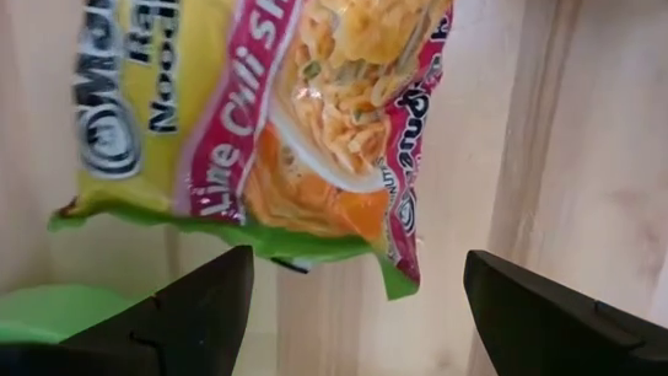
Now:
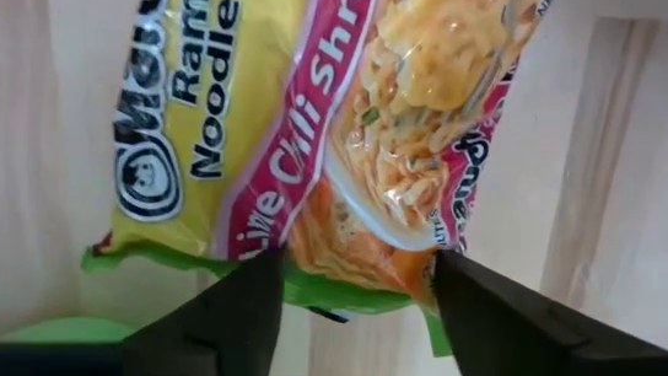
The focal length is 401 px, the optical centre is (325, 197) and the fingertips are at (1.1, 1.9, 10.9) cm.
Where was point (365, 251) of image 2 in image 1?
[314, 194]
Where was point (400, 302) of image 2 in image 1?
[356, 249]
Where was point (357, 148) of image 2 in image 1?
[301, 99]
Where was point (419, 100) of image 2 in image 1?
[356, 54]
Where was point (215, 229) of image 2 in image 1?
[176, 184]
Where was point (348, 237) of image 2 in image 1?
[296, 180]
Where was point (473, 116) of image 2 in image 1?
[408, 69]
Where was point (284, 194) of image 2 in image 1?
[237, 147]
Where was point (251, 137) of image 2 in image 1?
[201, 90]
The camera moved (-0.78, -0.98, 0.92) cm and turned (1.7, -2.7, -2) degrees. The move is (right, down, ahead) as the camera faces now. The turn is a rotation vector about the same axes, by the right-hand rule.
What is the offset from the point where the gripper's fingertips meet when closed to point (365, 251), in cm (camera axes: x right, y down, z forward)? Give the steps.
Match in image 1: (314, 194)
Lens distortion: small
With the camera's turn undone = (314, 194) rotated by (-1.7, 2.7, 2) degrees = (333, 206)
Shift in y = 206 - 251 = -45 px
Pixels from centre = 206 - 197 = 9 px
Depth = (focal length * move down - pixels from centre * move ahead) / shift = (401 * (-0.98) - 9 * 0.92) / (-45) = (-392.98 - 8.28) / (-45) = -401.26 / (-45) = 8.9 cm
Right of the camera = (x - centre x) * depth / focal length = (365 - 325) * 8.9 / 401 = 0.9 cm
Down from the camera = (y - centre y) * depth / focal length = (251 - 197) * 8.9 / 401 = 1.2 cm
Offset = (right, down, depth) - fingertips = (0.9, 1.2, 8.9) - (1.1, 1.9, 10.9) = (-0.2, -0.7, -2.0) cm
Between the fingers? maybe
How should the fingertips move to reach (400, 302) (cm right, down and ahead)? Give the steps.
Match in image 1: (356, 249)
Lens distortion: small
With the camera's turn undone = (356, 249) rotated by (-1.7, 2.7, 2) degrees = (373, 263)
Shift in y = 263 - 302 = -39 px
Pixels from centre = 263 - 197 = 66 px
Depth = (focal length * move down - pixels from centre * move ahead) / shift = (401 * (-0.98) - 66 * 0.92) / (-39) = (-392.98 - 60.72) / (-39) = -453.7 / (-39) = 11.6 cm
Right of the camera = (x - centre x) * depth / focal length = (400 - 325) * 11.6 / 401 = 2.2 cm
Down from the camera = (y - centre y) * depth / focal length = (302 - 197) * 11.6 / 401 = 3.0 cm
Offset = (right, down, depth) - fingertips = (2.2, 3.0, 11.6) - (1.1, 1.9, 10.9) = (1.1, 1.1, 0.7) cm
Between the fingers? maybe
